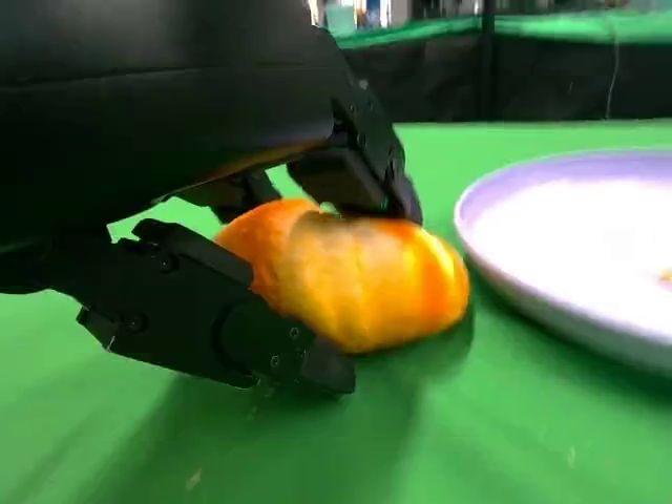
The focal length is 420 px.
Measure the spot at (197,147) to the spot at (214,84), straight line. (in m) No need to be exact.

0.01 m.

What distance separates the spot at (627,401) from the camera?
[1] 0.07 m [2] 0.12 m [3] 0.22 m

[2] 0.12 m

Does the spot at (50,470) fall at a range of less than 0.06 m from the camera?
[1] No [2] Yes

[1] No

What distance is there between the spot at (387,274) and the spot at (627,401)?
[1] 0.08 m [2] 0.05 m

[1] 0.08 m

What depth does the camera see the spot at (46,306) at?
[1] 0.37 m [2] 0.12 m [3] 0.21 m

[3] 0.21 m

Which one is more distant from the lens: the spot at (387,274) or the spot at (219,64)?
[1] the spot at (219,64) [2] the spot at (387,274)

[2] the spot at (387,274)

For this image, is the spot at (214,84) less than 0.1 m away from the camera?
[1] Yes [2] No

[1] Yes

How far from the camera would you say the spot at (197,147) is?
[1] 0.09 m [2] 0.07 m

[2] 0.07 m

